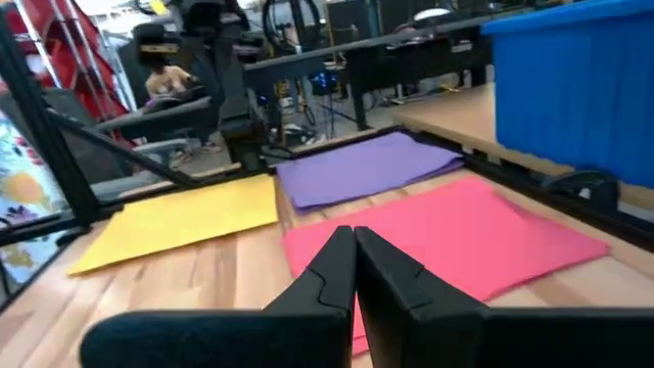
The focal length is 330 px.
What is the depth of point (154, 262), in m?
0.494
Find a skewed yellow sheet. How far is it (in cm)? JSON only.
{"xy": [161, 223], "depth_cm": 60.8}
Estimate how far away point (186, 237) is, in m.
0.536
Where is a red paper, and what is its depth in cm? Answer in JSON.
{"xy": [484, 244], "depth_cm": 38.1}
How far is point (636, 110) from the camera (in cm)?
36.5
